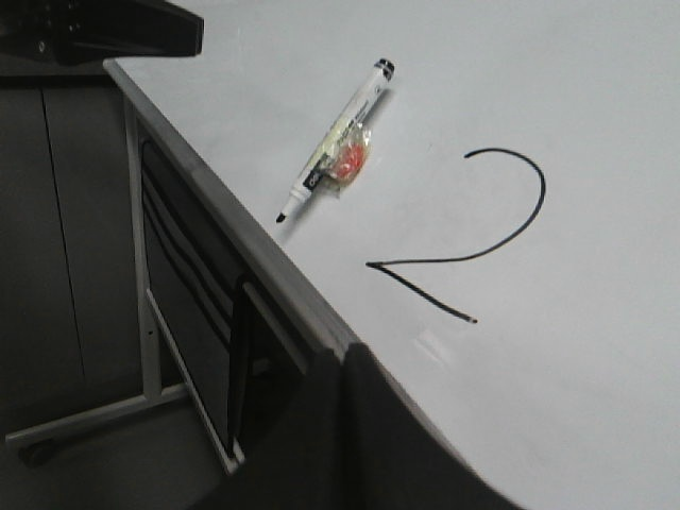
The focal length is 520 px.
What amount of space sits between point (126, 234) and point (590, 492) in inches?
38.31

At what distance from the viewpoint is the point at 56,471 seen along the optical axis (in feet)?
3.871

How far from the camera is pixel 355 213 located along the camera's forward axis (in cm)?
35.1

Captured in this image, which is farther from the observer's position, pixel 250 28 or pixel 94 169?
pixel 94 169

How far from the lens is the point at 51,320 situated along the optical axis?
106.8 cm

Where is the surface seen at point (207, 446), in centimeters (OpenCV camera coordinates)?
(-30.5, 45.3, 116.9)

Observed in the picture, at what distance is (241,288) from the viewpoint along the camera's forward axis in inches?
19.99

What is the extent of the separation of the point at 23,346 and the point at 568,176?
1.143m

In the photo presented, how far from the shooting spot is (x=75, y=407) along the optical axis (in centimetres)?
121.2

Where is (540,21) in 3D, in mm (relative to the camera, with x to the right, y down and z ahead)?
(124, -141, 332)

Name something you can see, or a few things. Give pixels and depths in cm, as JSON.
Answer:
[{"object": "digit", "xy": [543, 189], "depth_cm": 27.8}]

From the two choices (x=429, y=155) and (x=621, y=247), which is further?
(x=429, y=155)

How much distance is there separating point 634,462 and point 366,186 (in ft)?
0.722

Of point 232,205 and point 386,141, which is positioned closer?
point 386,141

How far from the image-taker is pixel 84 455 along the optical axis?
1.199 meters

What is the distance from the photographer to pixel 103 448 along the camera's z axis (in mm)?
1206

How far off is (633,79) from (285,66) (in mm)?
309

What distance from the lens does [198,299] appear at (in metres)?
0.667
